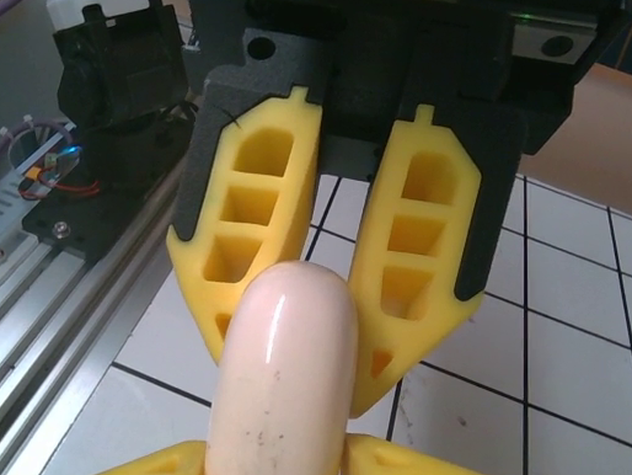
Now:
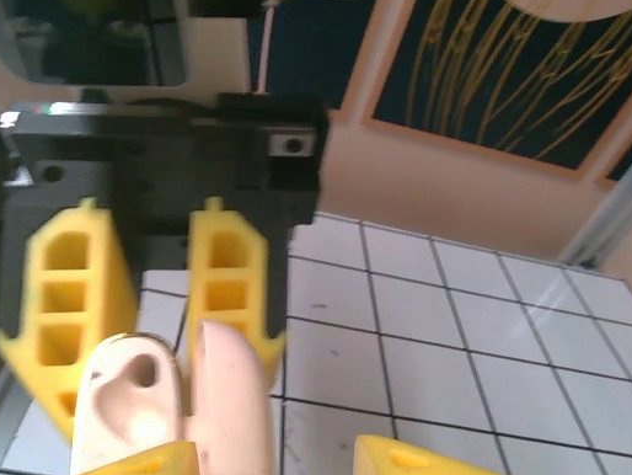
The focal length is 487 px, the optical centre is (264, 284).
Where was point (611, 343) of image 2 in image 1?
out of view
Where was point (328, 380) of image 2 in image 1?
[458, 348]
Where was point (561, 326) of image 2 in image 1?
out of view
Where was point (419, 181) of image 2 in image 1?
[612, 139]
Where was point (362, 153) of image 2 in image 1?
hidden
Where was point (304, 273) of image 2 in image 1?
hidden
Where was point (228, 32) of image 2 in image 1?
out of view
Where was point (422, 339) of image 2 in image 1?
[577, 324]
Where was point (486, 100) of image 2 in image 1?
out of view
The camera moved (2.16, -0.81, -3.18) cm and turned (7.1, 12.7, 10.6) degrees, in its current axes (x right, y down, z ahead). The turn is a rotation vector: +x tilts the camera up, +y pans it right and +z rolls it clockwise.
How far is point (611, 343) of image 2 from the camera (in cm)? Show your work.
In image 1: out of view, so can't triangulate
Estimated depth ≈ 58.1 cm
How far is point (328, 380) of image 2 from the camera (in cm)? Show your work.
In image 1: (458, 348)
Lens distortion: small
With the camera's turn undone = (458, 348) rotated by (-7.1, -12.7, -10.6) degrees = (358, 379)
Shift in x = 358 - 328 = 30 px
Pixels from centre = 358 - 264 = 94 px
Depth = (focal length × move right - pixels from centre × move ahead) / shift = (487 × 2.16 - 94 × (-3.18)) / 30 = (1051.92 - (-298.92)) / 30 = 1350.84 / 30 = 45.0 cm
